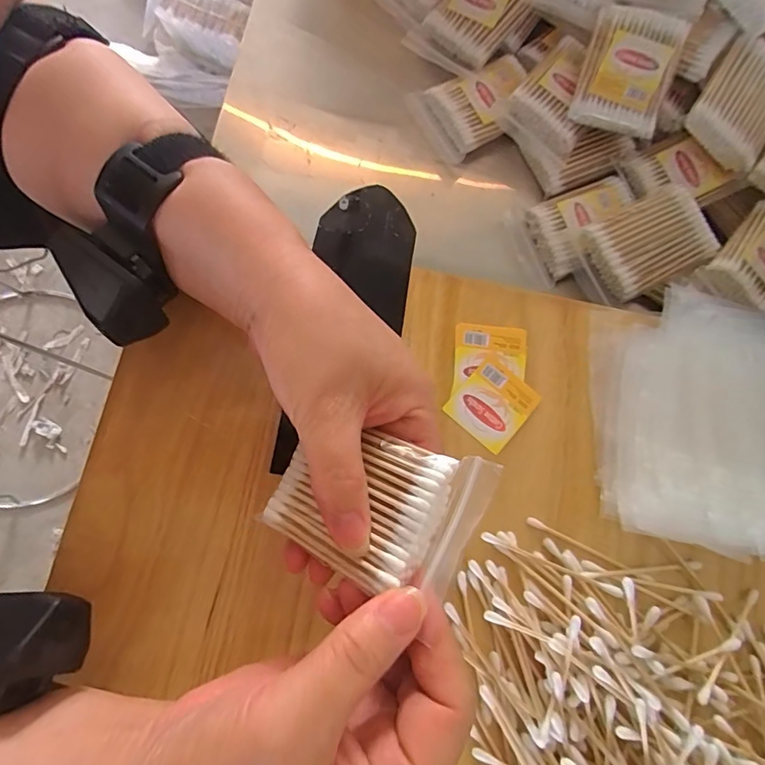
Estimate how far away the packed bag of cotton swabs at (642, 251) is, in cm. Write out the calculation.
Opposite edges: (594, 271), (703, 215)
Real size ~ 8.4 cm
Apparent size = sqrt((703 - 594)**2 + (271 - 215)**2) = 123 px
Focal length ~ 480 px
Depth = focal length * real size / apparent size = 480 * 8.4 / 123 = 32.8 cm
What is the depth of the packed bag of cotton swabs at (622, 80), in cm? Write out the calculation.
Opposite edges: (648, 8), (607, 131)
Real size ~ 8.9 cm
Apparent size = sqrt((648 - 607)**2 + (131 - 8)**2) = 130 px
Depth = focal length * real size / apparent size = 480 * 8.9 / 130 = 32.9 cm
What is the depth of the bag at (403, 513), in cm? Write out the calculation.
Opposite edges: (290, 461), (466, 546)
Real size ~ 8.1 cm
Apparent size = sqrt((466 - 290)**2 + (546 - 461)**2) = 195 px
Depth = focal length * real size / apparent size = 480 * 8.1 / 195 = 19.9 cm
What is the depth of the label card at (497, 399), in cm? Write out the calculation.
Opposite edges: (453, 386), (513, 437)
Real size ~ 4.5 cm
Apparent size = sqrt((513 - 453)**2 + (437 - 386)**2) = 79 px
Depth = focal length * real size / apparent size = 480 * 4.5 / 79 = 27.3 cm
